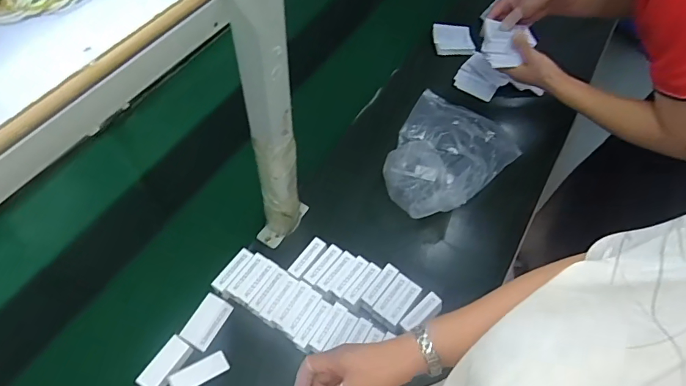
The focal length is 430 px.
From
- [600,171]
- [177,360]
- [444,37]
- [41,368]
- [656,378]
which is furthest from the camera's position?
[600,171]

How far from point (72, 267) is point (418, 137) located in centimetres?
72.8

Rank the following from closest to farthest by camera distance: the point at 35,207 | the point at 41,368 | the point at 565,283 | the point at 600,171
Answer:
1. the point at 565,283
2. the point at 41,368
3. the point at 35,207
4. the point at 600,171

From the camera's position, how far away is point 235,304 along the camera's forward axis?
26.31 inches

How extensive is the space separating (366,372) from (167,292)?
1.937 ft

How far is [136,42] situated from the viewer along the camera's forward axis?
329 mm

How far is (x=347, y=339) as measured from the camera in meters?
0.620

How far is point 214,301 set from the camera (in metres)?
0.654

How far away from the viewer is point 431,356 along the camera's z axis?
0.435 meters

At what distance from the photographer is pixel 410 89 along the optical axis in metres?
1.115

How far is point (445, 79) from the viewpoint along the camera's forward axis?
1.072m

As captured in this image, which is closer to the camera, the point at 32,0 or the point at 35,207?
the point at 32,0

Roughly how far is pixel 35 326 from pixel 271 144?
2.005 ft

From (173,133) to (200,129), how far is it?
0.188 feet

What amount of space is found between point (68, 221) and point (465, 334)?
35.11 inches

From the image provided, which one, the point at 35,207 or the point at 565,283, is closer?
the point at 565,283

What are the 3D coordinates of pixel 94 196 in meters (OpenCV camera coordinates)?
(-0.554, 0.007, 0.944)

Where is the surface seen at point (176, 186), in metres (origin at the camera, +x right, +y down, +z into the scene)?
(-0.388, -0.014, 0.987)

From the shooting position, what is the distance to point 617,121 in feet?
2.229

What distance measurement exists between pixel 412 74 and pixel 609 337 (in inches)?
35.29

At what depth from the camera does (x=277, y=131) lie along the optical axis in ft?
1.737

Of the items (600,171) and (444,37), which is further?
(600,171)

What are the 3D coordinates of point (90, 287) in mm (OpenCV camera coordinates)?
(-504, 187, 839)
